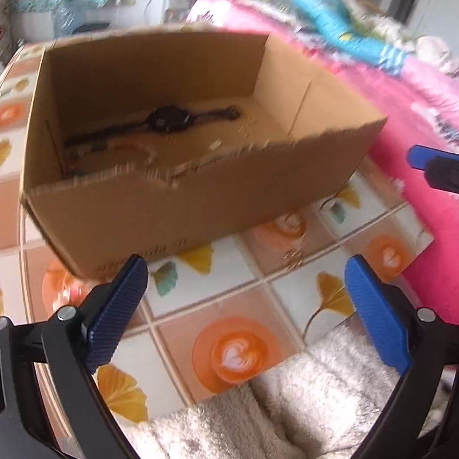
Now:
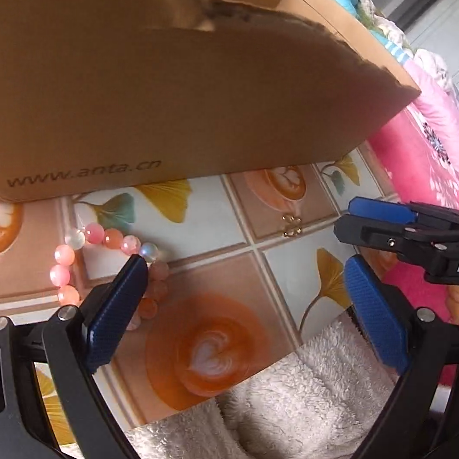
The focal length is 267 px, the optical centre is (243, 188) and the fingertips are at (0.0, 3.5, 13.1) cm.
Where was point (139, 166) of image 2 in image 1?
[174, 243]
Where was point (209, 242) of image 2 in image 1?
[229, 283]
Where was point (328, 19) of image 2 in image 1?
[301, 79]
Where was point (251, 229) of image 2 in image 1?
[260, 269]
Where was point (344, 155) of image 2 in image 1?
[343, 185]
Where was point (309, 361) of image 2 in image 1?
[321, 359]
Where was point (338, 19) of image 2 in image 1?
[309, 74]
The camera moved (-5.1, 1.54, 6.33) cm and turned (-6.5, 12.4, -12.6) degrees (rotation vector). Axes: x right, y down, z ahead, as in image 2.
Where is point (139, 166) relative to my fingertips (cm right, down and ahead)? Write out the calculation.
Same point in image 1: (174, 243)
Lens distortion: small
Corrected for the turn = (174, 243) rotated by (6.5, -12.4, 12.6) degrees = (101, 191)
Disparity in x = 101 - 139 = -38 px
Pixels from centre = 101 - 243 = -142 px
Depth = (focal length * move right - pixels from centre * move ahead) / disparity = (267 * (-5.1) - (-142) * 6.33) / (-38) = (-1361.7 - (-898.86)) / (-38) = -462.84 / (-38) = 12.2 cm
Right of the camera ~ -5.0 cm
Down from the camera ~ -1.1 cm
From the fingertips = (right, down, depth) - fingertips = (-5.0, -1.1, 12.2) - (0.0, 3.5, 13.1) = (-5.0, -4.6, -0.9) cm
Is that point where the fingertips would close? no
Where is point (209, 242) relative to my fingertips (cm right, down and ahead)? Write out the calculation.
Same point in image 1: (229, 283)
Lens distortion: small
Corrected for the turn = (229, 283) rotated by (6.5, -12.4, 12.6) degrees = (154, 242)
Disparity in x = 154 - 209 = -55 px
Pixels from centre = 154 - 243 = -89 px
Depth = (focal length * move right - pixels from centre * move ahead) / disparity = (267 * (-5.1) - (-89) * 6.33) / (-55) = (-1361.7 - (-563.37)) / (-55) = -798.33 / (-55) = 14.5 cm
Right of the camera = (x - centre x) * depth / focal length = (209 - 243) * 14.5 / 267 = -1.8 cm
Down from the camera = (y - centre y) * depth / focal length = (242 - 188) * 14.5 / 267 = 2.9 cm
From the fingertips = (right, down, depth) - fingertips = (-1.8, 2.9, 14.5) - (0.0, 3.5, 13.1) = (-1.8, -0.6, 1.4) cm
Is that point where the fingertips would close? no
